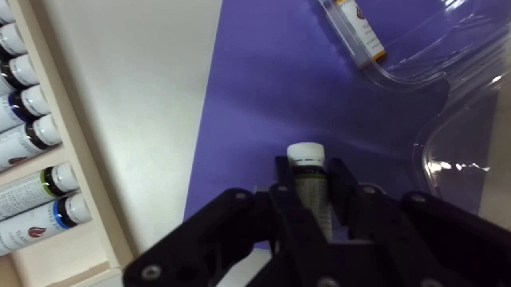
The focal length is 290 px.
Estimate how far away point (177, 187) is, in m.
0.239
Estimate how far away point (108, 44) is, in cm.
23.5
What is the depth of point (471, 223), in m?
0.104
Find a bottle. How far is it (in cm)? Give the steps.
Position in the image: (38, 224)
Edges: (34, 208), (46, 238)
Size in pixels = √((46 − 34)² + (238 − 208)²) = 32 px
Real size ≈ 2.3 cm
Distance from the camera = focal length × real size ÷ size in pixels = 290 × 2.3 ÷ 32 = 20.8 cm
